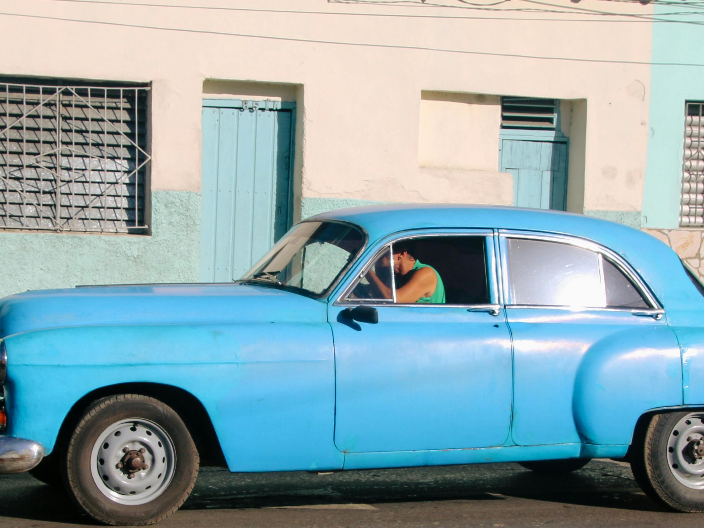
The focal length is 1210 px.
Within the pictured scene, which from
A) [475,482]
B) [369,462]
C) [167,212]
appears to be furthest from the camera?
[167,212]

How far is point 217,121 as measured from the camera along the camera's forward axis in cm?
1195

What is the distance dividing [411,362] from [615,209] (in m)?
7.21

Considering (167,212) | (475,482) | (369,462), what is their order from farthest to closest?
(167,212), (475,482), (369,462)

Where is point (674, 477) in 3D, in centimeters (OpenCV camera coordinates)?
(189, 126, 720)

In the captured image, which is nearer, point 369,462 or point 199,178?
point 369,462

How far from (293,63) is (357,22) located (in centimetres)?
82

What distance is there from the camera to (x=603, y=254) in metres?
7.25

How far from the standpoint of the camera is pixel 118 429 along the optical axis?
614cm

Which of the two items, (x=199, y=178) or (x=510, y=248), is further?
(x=199, y=178)

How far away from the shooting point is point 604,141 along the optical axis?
13.2 meters

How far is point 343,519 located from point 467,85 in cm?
686

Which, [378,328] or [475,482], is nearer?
[378,328]

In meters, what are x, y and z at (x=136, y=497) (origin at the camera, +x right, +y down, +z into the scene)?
(-1.13, 1.22, 6.24)

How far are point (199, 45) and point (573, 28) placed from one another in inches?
163

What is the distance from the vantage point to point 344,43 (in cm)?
1219

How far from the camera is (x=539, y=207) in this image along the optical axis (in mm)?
11864

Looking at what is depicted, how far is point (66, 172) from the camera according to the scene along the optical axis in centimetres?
1129

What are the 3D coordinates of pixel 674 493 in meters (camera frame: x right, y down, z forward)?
(1.89, 1.35, 7.19)

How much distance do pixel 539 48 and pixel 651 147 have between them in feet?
5.44

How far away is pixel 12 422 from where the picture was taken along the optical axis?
5913 millimetres

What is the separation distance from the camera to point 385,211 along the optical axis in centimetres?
709

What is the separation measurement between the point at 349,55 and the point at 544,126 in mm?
2465
